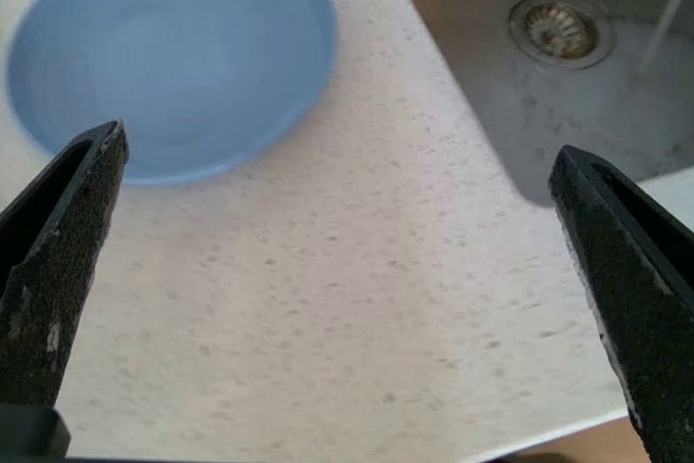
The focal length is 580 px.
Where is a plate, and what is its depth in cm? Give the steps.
Position in the image: (171, 49)
Opposite edges: (6, 83), (338, 31)
Span in the image = sqrt((338 - 6)^2 + (83 - 31)^2) = 336 px
True span ≈ 19.6 cm
Distance = focal length * true span / span in the image = 580 * 19.6 / 336 = 33.8 cm
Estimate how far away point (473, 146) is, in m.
0.324
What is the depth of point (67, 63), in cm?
36.1
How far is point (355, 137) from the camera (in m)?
0.331
